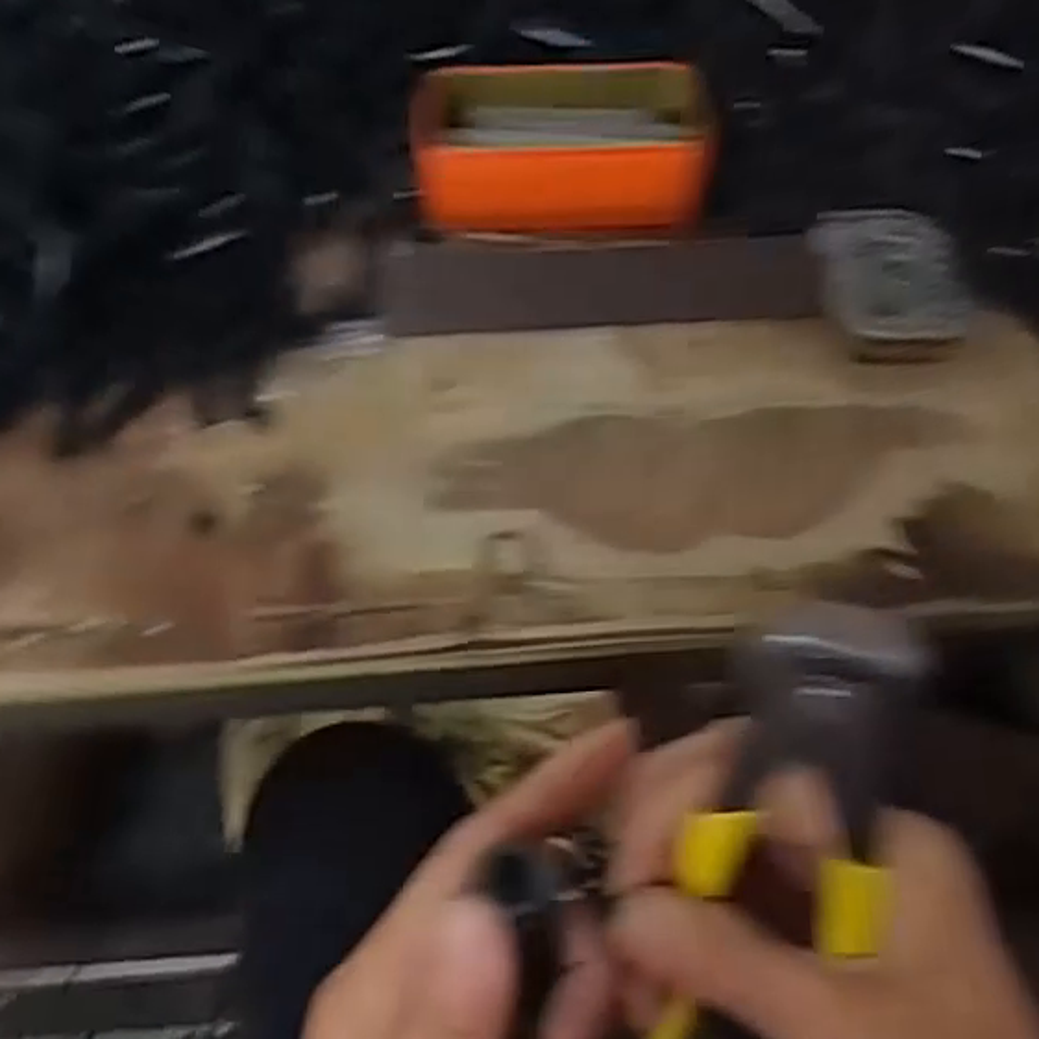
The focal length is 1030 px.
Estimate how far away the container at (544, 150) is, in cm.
54.8
